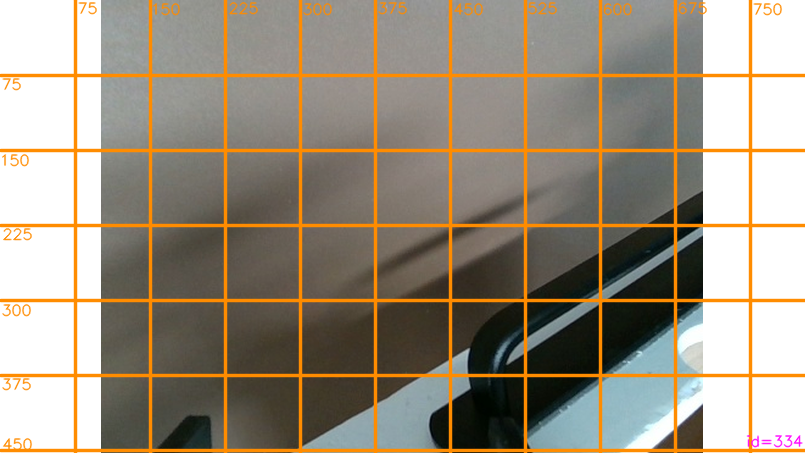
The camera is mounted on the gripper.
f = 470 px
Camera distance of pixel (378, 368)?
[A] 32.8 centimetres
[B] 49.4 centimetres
A

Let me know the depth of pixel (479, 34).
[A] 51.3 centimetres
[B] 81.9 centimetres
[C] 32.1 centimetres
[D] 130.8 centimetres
C

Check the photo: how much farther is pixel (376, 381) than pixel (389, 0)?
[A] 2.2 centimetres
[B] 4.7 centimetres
B

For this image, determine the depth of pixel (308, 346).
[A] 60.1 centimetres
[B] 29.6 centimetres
B

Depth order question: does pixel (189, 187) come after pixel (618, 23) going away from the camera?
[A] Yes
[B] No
B

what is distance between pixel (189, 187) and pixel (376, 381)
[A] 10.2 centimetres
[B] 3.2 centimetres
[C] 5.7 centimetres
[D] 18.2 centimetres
D

